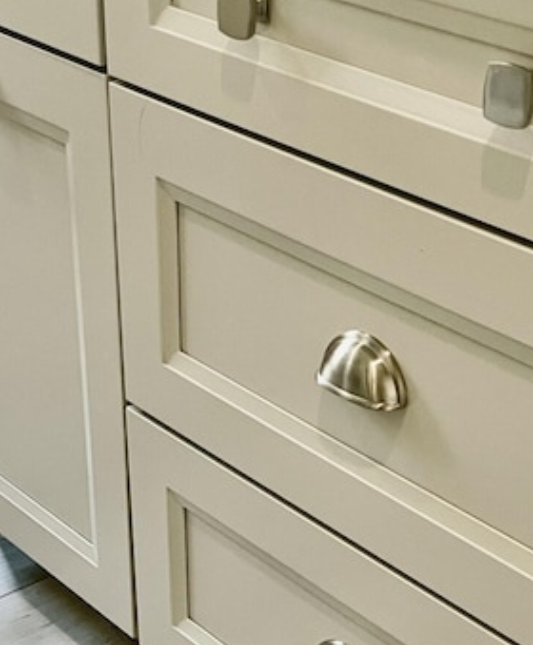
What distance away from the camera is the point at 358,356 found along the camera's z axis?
862 millimetres

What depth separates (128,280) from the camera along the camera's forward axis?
105 centimetres

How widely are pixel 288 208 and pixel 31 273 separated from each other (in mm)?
389

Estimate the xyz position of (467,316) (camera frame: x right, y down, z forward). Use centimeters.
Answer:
(12, 0, 78)

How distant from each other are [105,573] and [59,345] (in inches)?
9.1

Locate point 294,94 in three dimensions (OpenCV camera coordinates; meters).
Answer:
(0.02, -0.15, 0.84)

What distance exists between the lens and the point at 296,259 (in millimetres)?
902

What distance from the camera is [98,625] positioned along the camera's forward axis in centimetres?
141

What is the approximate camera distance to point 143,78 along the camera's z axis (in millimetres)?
960

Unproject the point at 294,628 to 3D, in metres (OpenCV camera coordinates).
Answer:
(0.02, 0.25, 1.04)

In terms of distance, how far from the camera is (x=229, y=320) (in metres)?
0.98

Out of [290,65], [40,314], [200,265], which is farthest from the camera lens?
[40,314]

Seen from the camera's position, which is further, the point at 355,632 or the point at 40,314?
the point at 40,314

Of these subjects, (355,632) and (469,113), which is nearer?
(469,113)

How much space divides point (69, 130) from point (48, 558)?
1.61 feet

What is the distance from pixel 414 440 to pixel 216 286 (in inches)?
8.4

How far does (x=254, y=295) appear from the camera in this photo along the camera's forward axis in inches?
37.4

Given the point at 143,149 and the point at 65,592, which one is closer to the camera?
the point at 143,149

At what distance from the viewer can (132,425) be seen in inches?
44.0

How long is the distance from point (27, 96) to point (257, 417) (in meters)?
0.34

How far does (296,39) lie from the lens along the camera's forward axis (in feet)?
2.74

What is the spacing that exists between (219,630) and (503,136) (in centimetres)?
59

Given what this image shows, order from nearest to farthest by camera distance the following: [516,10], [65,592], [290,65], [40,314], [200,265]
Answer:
[516,10] → [290,65] → [200,265] → [40,314] → [65,592]
